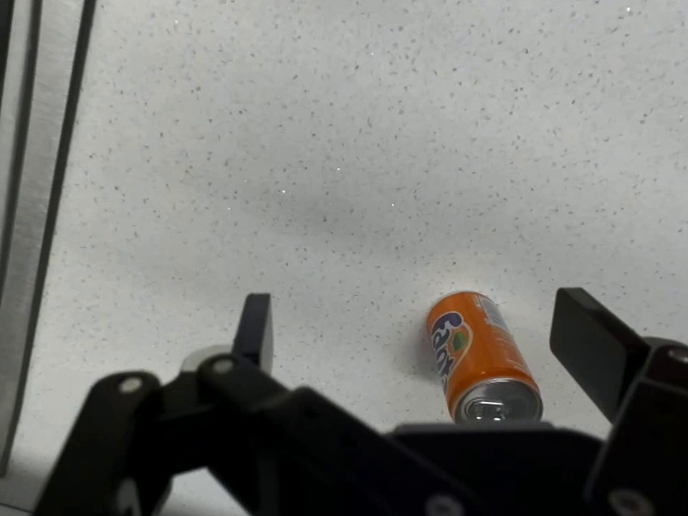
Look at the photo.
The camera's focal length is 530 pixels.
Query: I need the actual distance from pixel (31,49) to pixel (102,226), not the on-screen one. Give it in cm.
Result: I'd say 12.6 cm.
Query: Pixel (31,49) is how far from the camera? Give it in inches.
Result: Depth: 12.8 in.
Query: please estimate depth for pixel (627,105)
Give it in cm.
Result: 35.3 cm from the camera.
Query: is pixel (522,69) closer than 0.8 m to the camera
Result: Yep.
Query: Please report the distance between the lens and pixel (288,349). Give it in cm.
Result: Roughly 42.5 cm from the viewpoint.
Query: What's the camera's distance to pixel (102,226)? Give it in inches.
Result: Looks like 15.0 in.
